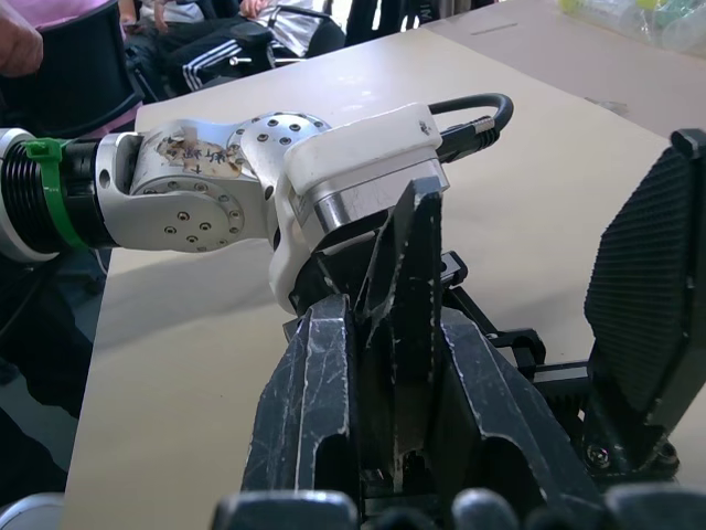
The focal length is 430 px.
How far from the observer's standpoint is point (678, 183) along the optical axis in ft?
0.21

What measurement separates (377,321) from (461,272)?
0.12m

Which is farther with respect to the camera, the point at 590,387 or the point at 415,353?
the point at 590,387

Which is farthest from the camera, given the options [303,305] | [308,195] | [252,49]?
[252,49]

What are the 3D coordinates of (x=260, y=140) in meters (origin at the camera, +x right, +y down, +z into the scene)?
(-0.044, -0.059, 0.206)

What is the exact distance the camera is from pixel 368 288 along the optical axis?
8.0 centimetres

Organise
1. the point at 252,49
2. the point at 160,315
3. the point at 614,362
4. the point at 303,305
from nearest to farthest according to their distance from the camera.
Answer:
the point at 614,362, the point at 303,305, the point at 160,315, the point at 252,49

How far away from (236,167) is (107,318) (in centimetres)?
13.8

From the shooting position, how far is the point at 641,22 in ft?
1.35

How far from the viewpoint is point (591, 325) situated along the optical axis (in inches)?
3.82

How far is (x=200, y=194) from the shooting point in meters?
0.20

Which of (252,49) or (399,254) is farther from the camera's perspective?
(252,49)

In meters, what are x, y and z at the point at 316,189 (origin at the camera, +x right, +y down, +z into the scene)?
(-0.011, -0.021, 0.124)

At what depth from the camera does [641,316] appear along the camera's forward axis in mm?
77

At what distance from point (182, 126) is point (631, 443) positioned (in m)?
0.21

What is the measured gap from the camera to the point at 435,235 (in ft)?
0.22

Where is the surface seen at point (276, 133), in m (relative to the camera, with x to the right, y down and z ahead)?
(-0.037, -0.063, 0.208)

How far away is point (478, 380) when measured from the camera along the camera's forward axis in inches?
2.54

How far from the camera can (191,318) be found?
0.25 m

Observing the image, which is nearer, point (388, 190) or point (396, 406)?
point (396, 406)

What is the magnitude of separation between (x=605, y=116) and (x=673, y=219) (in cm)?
29.9

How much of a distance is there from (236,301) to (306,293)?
0.10m

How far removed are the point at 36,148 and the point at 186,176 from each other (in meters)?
0.07
